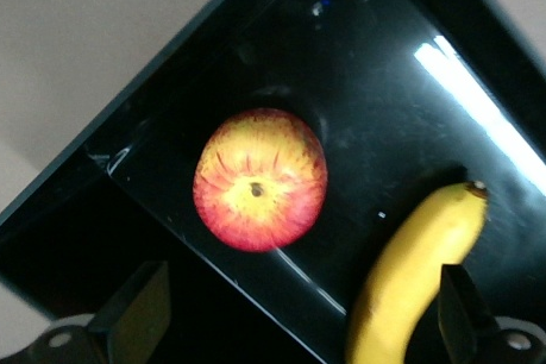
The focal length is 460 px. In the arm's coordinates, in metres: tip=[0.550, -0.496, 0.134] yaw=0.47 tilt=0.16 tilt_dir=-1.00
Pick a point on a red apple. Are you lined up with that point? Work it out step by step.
Red apple: pixel (262, 179)
Spot straight below the gripper: (309, 210)
Offset right in the image: about -0.022 m
Offset up in the image: about 0.018 m
Image right, in the arm's axes = (cos(yaw), sin(yaw)) = (cos(0.47), sin(0.47)) = (0.892, 0.453)
Image up, in the arm's axes = (-sin(yaw), cos(yaw)) = (-0.453, 0.892)
Move = offset right * image right + offset up * image up = -0.022 * (0.892, 0.453) + 0.018 * (-0.453, 0.892) = (-0.028, 0.006) m
New position = tip + move = (0.550, -0.496) + (-0.028, 0.006) = (0.522, -0.490) m
Distance to move = sqrt((-0.028)^2 + 0.006^2) = 0.029 m
Lined up (within 0.02 m)? 0.029 >= 0.02, so no
